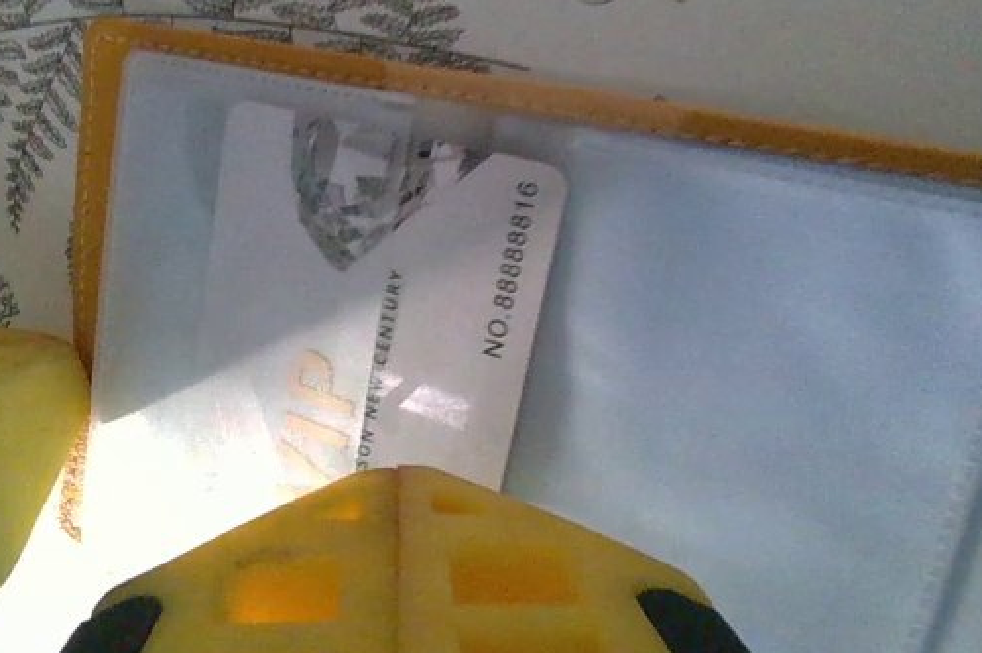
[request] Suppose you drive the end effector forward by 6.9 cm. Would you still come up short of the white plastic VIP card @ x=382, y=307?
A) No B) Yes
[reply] A) No
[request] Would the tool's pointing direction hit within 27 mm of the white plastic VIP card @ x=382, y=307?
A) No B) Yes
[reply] B) Yes
